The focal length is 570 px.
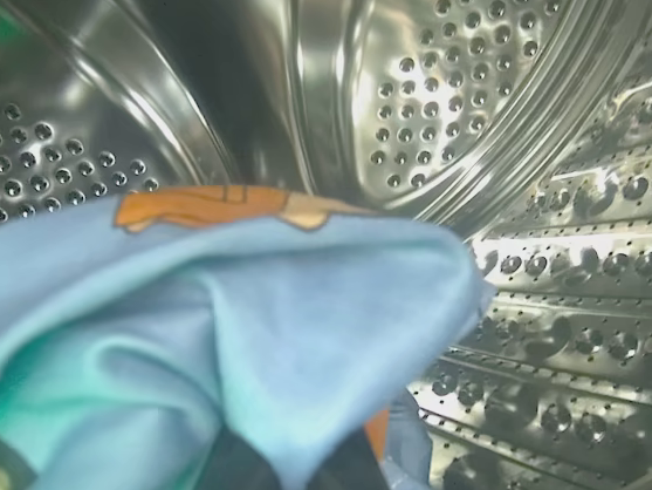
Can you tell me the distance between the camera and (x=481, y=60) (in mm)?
370

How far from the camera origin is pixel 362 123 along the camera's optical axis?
37.2cm

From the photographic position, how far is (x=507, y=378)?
1.024 feet

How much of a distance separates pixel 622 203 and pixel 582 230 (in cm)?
2.5

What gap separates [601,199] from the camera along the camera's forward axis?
330 mm

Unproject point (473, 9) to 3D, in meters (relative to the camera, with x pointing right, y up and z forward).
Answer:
(0.087, 0.138, 0.354)

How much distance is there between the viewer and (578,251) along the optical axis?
0.326 meters

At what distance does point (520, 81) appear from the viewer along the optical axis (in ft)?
1.244

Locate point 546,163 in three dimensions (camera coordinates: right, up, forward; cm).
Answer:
(13.9, 5.1, 37.4)

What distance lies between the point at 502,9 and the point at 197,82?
0.187m

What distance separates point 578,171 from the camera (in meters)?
0.352

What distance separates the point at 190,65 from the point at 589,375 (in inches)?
10.31

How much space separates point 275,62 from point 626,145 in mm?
201

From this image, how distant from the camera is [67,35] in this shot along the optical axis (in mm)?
304

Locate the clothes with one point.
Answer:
(119, 341)
